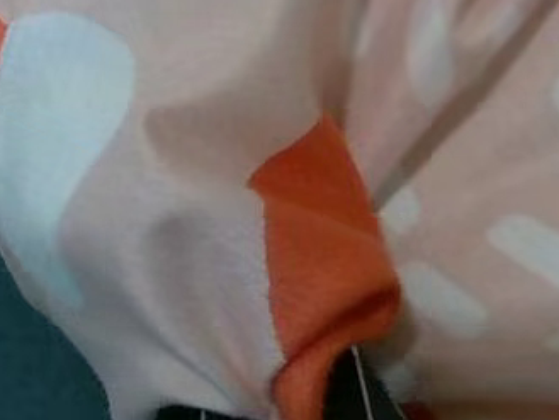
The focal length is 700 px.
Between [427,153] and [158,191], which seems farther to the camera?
[427,153]

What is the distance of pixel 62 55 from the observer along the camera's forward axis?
0.303 feet

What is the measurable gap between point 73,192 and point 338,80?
0.043 metres

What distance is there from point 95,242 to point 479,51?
0.064 m

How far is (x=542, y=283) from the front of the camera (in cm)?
9.4

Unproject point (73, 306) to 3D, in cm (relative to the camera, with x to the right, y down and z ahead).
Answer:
(-2.5, 1.2, 8.3)

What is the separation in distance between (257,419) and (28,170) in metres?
0.042

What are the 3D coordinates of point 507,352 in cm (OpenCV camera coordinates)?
(2.9, 1.8, 9.2)

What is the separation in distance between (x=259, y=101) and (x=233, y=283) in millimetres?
25

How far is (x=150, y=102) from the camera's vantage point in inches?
3.34

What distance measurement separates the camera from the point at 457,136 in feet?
0.353

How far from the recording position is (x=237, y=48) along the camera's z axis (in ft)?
0.295

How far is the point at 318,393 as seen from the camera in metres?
0.074

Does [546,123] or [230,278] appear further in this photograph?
[546,123]

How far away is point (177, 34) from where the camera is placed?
9.1 centimetres

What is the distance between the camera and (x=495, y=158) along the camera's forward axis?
0.348 ft

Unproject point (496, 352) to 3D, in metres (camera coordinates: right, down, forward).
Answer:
(0.028, 0.018, 0.093)

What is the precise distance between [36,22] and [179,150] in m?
0.035

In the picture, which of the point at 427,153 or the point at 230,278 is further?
the point at 427,153

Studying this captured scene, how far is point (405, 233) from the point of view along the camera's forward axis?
10.2 centimetres
